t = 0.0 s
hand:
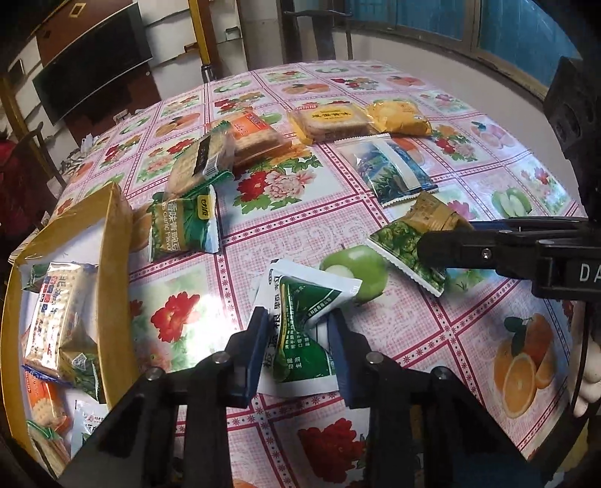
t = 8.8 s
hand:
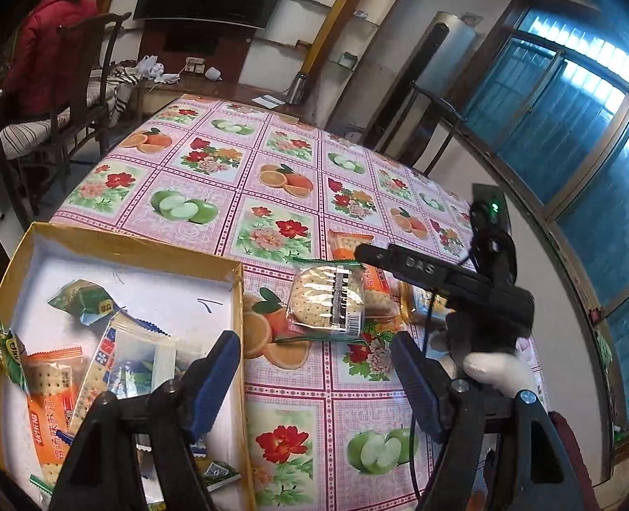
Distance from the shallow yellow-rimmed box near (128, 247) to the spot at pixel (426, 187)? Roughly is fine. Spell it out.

sixty-three centimetres

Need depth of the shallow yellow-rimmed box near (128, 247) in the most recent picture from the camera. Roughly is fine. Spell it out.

seventeen centimetres

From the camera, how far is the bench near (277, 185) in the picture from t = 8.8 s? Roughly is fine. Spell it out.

thirty-six centimetres

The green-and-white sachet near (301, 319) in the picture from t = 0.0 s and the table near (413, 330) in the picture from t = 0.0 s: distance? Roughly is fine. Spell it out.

seven centimetres

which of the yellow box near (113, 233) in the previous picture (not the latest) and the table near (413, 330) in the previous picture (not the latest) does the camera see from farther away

the yellow box

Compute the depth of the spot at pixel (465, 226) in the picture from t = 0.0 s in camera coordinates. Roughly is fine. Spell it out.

eleven centimetres

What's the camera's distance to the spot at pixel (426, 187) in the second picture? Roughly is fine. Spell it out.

fifty-nine centimetres

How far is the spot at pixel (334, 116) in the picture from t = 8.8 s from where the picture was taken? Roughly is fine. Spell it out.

one hundred ninety-six centimetres

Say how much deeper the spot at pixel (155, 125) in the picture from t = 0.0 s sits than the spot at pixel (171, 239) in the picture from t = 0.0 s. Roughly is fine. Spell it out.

eighteen centimetres

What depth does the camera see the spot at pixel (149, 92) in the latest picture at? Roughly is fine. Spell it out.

one hundred thirty centimetres

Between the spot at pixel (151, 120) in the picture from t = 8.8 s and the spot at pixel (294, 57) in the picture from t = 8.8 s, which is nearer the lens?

the spot at pixel (151, 120) in the picture from t = 8.8 s

